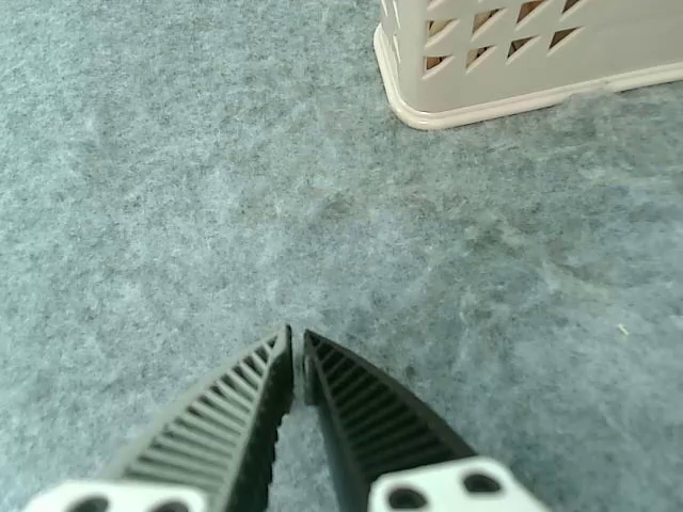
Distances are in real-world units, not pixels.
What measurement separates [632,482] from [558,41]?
5.31 inches

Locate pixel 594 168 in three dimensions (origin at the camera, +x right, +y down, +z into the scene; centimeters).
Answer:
(9.0, -2.8, 16.7)

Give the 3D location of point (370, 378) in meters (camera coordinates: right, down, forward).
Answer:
(0.008, 0.027, 0.105)

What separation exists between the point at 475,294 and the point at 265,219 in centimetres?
7.6

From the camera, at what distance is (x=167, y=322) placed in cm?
16.3

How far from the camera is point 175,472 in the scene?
0.080 metres

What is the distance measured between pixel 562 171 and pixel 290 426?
0.406 ft

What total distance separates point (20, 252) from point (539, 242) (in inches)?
7.20

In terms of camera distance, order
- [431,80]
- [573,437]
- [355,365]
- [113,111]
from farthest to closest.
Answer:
1. [113,111]
2. [431,80]
3. [573,437]
4. [355,365]

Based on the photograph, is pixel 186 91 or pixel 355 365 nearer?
pixel 355 365

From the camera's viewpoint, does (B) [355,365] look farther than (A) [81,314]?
No

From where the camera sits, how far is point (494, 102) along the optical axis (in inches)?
6.95

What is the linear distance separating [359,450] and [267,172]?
120 mm

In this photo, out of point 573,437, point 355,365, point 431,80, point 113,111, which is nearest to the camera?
point 355,365

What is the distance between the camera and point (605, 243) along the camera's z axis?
15.7cm

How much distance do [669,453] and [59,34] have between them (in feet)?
0.927

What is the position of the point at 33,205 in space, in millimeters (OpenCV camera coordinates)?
(-114, -17, 187)

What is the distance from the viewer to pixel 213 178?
0.183 meters

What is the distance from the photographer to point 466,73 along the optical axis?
16.4 centimetres

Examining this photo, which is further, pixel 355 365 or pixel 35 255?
pixel 35 255

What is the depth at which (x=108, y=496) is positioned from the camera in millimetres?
68

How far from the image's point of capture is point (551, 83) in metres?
0.173

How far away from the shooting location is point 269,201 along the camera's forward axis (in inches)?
6.94
